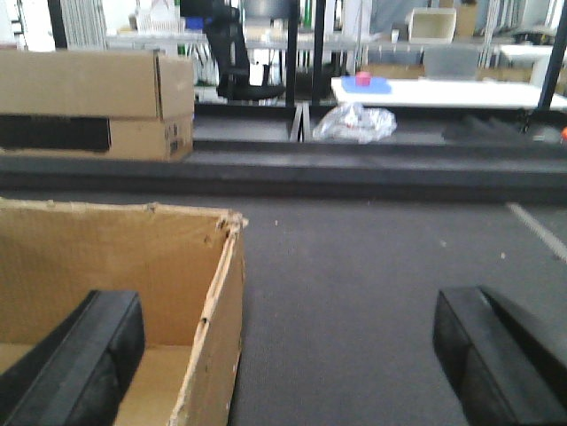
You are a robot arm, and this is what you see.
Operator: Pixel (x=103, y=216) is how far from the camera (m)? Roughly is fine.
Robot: Depth: 0.46m.
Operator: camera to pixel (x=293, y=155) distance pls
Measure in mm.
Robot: I'd estimate 1147mm.
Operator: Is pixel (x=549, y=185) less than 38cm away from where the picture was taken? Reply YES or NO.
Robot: NO
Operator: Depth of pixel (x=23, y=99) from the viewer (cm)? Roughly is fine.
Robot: Depth: 87cm.
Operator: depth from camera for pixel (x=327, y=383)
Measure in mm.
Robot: Somewhere near 498mm.
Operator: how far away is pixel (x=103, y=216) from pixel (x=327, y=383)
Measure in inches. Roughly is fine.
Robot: About 12in.
